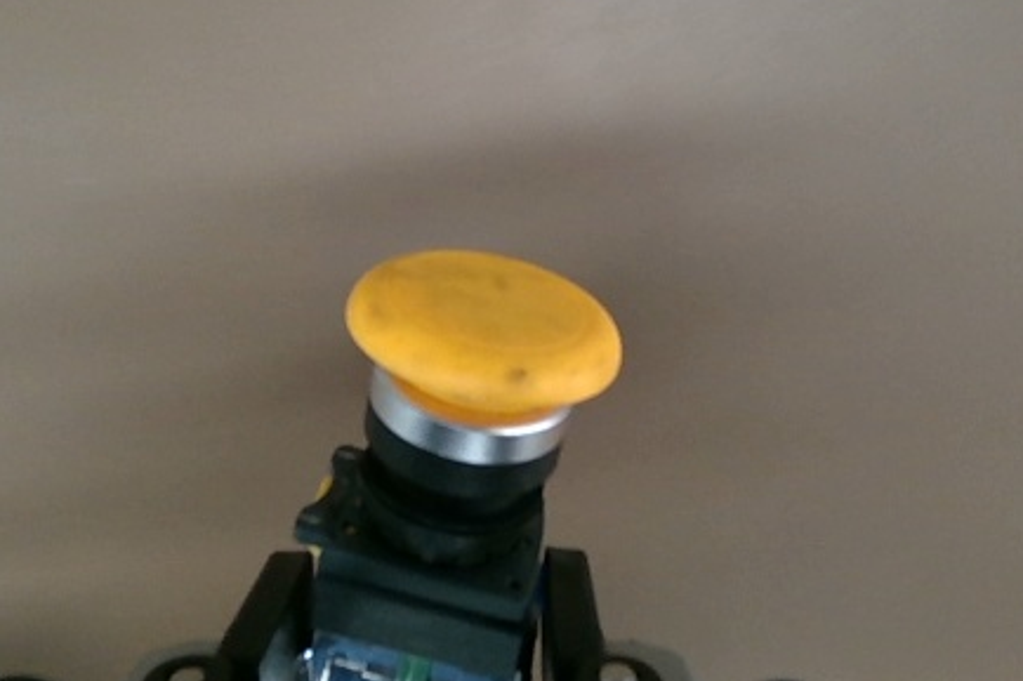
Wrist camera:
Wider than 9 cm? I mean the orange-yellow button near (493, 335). no
